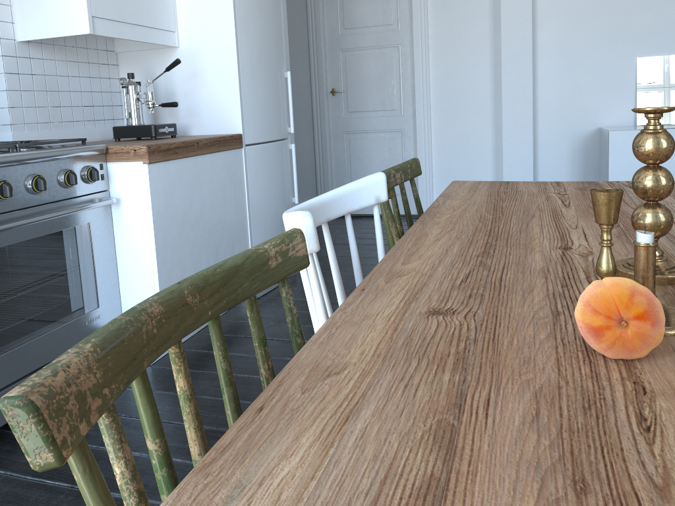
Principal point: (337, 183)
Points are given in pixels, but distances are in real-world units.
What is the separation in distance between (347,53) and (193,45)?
91.6 inches

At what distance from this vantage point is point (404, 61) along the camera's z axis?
4922mm

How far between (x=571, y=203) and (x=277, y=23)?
2.30 m

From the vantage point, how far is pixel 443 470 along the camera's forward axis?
42 centimetres

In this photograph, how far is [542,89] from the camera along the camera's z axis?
456cm

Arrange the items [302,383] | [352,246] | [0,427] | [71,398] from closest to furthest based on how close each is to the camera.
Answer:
1. [71,398]
2. [302,383]
3. [352,246]
4. [0,427]

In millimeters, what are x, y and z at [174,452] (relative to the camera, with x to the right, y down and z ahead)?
(-479, 791, 1705)

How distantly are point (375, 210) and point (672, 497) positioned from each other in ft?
2.74

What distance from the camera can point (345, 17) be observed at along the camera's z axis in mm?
5024

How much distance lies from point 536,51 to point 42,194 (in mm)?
3792

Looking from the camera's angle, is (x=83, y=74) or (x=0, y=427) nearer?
(x=0, y=427)

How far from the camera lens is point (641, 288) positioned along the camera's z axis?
0.58 m

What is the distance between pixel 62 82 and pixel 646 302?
273cm

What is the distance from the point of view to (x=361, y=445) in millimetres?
456

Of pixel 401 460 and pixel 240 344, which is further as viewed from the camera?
pixel 240 344

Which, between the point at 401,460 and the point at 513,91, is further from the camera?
the point at 513,91

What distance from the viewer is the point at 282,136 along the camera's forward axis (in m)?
3.36

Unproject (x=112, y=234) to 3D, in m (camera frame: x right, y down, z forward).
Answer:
(-0.88, 0.20, 2.28)

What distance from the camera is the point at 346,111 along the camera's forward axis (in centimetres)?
515

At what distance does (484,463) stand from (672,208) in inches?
44.5

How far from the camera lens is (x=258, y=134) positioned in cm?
306

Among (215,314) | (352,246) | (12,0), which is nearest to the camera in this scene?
(215,314)

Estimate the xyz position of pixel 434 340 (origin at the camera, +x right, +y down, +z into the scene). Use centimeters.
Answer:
(11, 18, 65)
